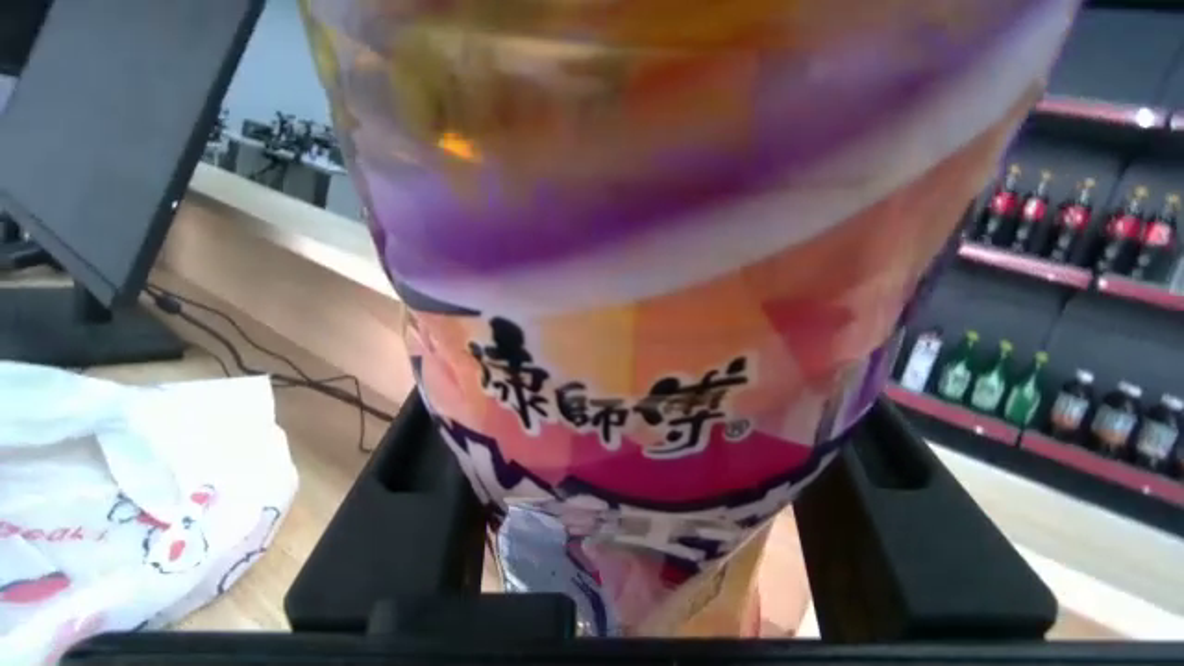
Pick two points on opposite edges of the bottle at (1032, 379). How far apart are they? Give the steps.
Physical size: about 18.5 cm
Edge pixels: (1012, 423), (1046, 353)
Size in the image = sqrt((1046 - 1012)^2 + (423 - 353)^2) = 78 px
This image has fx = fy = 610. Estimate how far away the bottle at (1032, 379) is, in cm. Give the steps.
Depth = focal length * physical size / size in the image = 610 * 18.5 / 78 = 144.7 cm
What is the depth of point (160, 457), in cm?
42.7
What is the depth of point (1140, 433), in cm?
127.0
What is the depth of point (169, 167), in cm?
47.0
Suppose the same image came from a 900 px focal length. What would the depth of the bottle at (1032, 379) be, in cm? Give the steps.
Depth = focal length * physical size / size in the image = 900 * 18.5 / 78 = 213.5 cm
